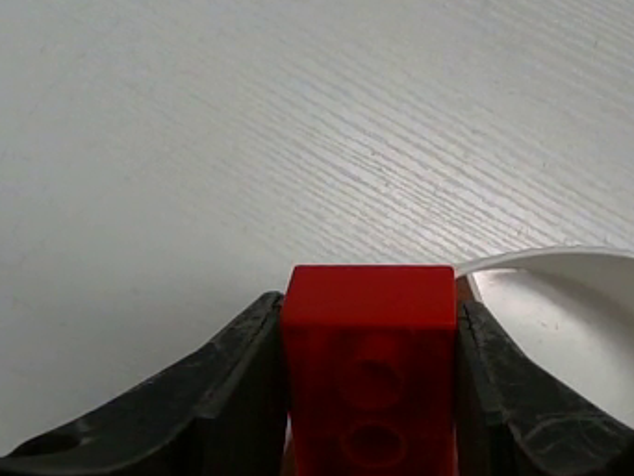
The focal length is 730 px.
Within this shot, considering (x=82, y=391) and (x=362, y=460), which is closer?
(x=362, y=460)

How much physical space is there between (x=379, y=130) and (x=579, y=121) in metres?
0.08

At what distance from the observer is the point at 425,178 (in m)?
0.26

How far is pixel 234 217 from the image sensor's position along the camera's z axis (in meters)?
0.26

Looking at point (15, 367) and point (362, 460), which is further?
point (15, 367)

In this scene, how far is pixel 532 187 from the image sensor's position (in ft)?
0.86

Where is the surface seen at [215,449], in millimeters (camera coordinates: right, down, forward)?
(-12, 25, 88)

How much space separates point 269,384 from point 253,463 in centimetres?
1.5

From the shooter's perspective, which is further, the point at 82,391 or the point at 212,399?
the point at 82,391

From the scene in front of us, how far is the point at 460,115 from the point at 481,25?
36 mm

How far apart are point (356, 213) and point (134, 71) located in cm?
9.4

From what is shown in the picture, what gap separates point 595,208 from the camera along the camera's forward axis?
0.862 feet

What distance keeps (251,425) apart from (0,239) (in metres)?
0.19

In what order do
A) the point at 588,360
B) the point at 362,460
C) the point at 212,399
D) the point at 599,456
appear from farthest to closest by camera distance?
the point at 588,360, the point at 362,460, the point at 212,399, the point at 599,456

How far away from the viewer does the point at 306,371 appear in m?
0.14

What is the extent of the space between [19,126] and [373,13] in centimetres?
13.2

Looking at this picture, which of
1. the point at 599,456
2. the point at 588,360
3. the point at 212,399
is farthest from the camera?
the point at 588,360

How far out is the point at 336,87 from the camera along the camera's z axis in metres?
0.27

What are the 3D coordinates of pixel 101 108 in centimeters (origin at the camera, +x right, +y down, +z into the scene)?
(-7.5, -4.6, 26.6)

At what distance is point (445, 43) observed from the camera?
0.878 feet

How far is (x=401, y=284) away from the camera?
5.46 inches

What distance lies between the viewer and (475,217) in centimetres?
26.3

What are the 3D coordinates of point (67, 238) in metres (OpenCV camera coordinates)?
(-0.086, 0.000, 0.263)
